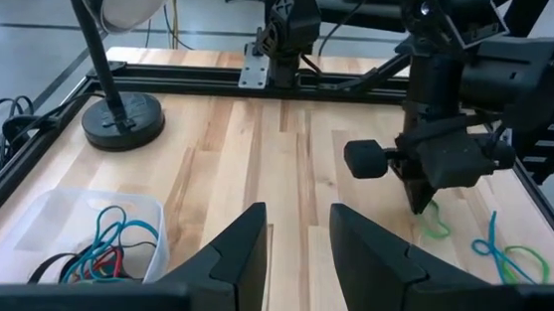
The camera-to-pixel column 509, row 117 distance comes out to 29.8 cm.
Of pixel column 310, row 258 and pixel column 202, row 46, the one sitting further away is pixel column 202, row 46.
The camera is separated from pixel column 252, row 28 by 273.2 cm.
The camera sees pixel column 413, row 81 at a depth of 35.2 cm.
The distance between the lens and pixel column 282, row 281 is 35.5 cm.
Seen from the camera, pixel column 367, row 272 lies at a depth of 7.5 cm.
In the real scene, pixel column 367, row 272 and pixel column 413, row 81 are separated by 32.3 cm, point to point.
